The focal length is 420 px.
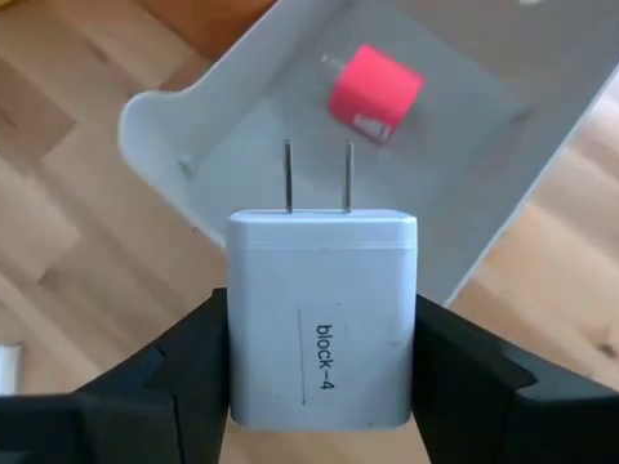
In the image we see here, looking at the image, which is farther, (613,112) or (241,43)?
(613,112)

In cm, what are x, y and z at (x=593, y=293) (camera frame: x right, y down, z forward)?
(15.6, 3.4, 24.1)

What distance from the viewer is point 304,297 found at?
0.271 ft

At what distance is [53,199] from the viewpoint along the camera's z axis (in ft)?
0.742

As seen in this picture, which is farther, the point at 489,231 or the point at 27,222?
the point at 27,222

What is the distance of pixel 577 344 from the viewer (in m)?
0.234

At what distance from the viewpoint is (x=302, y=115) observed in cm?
24.8

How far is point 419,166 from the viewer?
24.7 cm

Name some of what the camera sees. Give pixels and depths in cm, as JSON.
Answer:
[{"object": "grey bin", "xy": [582, 116], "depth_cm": 17.0}]

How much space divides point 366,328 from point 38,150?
235 millimetres

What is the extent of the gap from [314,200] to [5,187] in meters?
0.177

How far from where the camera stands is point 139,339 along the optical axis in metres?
0.214

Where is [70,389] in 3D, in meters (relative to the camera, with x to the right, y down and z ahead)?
(-0.123, 0.081, 0.204)

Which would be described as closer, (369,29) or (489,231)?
(489,231)

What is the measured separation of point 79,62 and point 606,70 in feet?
0.909

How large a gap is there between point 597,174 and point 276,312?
0.827 feet

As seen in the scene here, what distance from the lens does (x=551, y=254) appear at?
0.244 m

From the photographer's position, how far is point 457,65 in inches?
10.41
